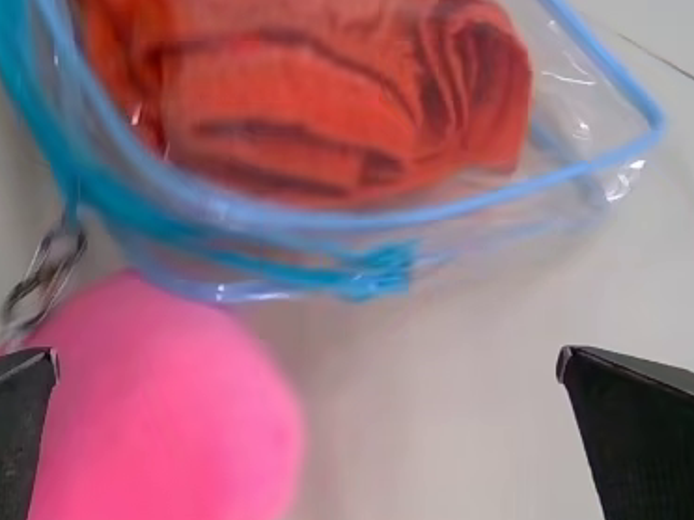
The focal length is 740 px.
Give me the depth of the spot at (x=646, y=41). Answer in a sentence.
From where the picture was taken, the spot at (x=646, y=41) is about 34.5 cm away.

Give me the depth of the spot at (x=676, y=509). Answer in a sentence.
From where the picture was taken, the spot at (x=676, y=509) is about 7.9 cm away.

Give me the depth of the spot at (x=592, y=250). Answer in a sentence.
From where the picture was taken, the spot at (x=592, y=250) is about 26.1 cm away.

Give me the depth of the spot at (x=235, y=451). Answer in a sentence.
From where the picture was taken, the spot at (x=235, y=451) is about 16.9 cm away.

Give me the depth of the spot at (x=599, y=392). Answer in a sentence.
From where the picture was taken, the spot at (x=599, y=392) is about 9.7 cm away.

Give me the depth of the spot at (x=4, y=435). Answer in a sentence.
From where the picture was taken, the spot at (x=4, y=435) is about 7.7 cm away.

